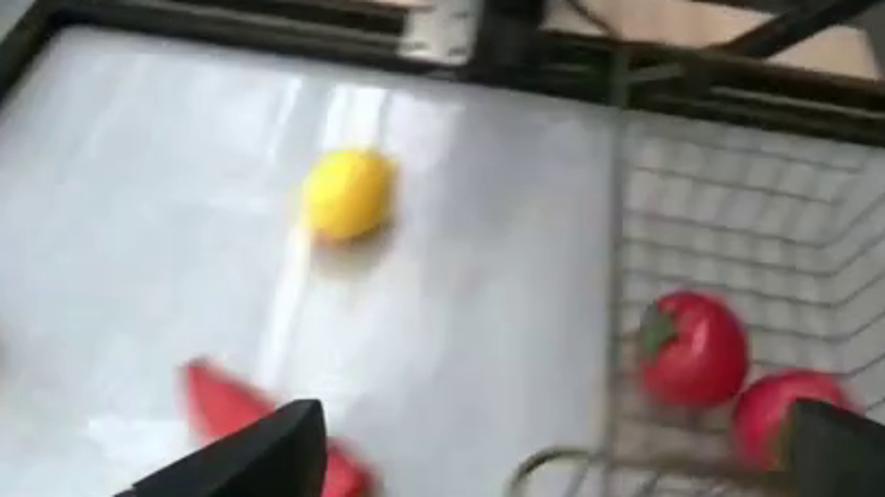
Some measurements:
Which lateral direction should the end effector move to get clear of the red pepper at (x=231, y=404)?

right

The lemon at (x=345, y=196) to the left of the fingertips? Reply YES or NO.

YES

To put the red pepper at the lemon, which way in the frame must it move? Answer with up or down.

up

